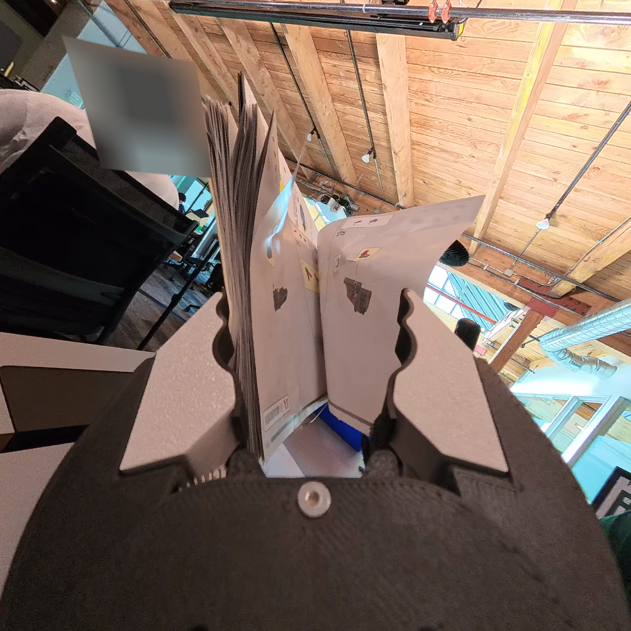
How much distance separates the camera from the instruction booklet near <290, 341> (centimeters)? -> 17.6
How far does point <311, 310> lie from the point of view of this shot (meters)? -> 0.233
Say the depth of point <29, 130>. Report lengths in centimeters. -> 73.6
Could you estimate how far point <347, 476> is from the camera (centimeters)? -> 57.8
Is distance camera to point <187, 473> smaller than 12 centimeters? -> Yep
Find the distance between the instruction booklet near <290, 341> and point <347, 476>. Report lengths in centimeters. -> 52.9
